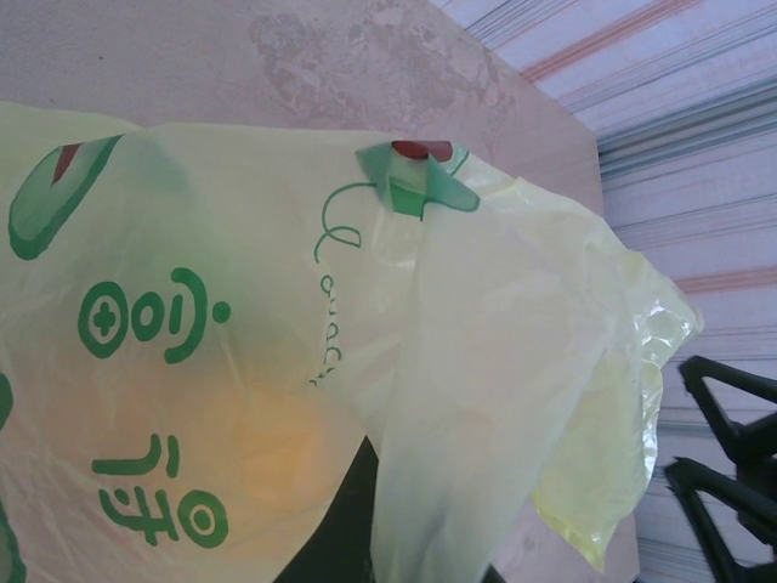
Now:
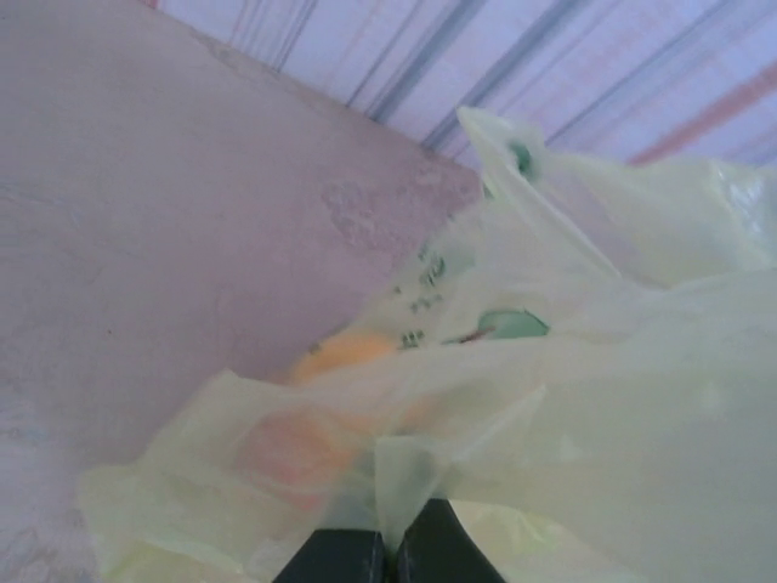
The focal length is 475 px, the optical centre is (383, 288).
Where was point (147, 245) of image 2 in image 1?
out of view
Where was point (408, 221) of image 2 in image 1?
[363, 77]
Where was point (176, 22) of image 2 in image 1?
out of view
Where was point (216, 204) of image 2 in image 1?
[91, 36]
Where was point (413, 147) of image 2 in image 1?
out of view
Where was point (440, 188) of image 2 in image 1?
[402, 32]
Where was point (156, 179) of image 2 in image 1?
out of view
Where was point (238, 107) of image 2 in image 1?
out of view
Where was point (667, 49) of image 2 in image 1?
out of view
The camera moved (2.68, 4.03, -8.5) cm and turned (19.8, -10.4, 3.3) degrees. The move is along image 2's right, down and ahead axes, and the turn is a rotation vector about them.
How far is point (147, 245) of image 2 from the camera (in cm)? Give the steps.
Same point in image 1: out of view, so can't triangulate
Depth ≈ 35.4 cm
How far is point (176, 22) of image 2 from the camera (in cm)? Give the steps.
Same point in image 1: out of view, so can't triangulate
Depth ≈ 46.5 cm
